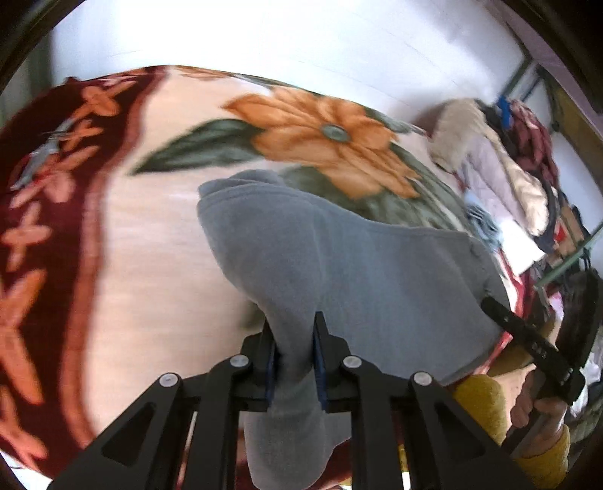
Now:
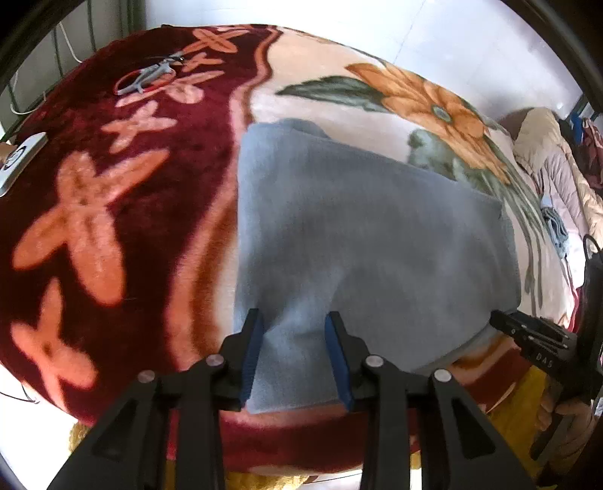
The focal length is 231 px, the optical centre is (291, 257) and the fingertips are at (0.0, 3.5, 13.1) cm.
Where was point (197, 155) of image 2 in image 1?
[60, 273]
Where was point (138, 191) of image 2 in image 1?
[31, 313]
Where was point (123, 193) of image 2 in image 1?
[22, 316]
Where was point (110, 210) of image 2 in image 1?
[19, 331]
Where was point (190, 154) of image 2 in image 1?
[56, 272]
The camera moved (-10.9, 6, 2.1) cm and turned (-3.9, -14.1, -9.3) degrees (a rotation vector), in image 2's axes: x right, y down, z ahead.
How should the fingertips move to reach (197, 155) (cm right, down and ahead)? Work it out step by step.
Match in image 1: (60, 273)
Lens distortion: too large to triangulate
Estimated depth ≈ 17.7 cm
Right of the camera ≈ -8.3 cm
Down from the camera ≈ -9.0 cm
From the fingertips = (right, down, depth) - fingertips = (-8.3, -9.0, 17.7) - (0.0, 3.5, 13.1) = (-8.3, -12.5, 4.6) cm
Between the fingers? no
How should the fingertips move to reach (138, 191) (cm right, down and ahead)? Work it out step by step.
Match in image 1: (31, 313)
Lens distortion: too large to triangulate
Estimated depth ≈ 15.0 cm
Right of the camera ≈ -12.3 cm
Down from the camera ≈ -5.3 cm
From the fingertips = (right, down, depth) - fingertips = (-12.3, -5.3, 15.0) - (0.0, 3.5, 13.1) = (-12.3, -8.8, 1.9) cm
Between the fingers? no
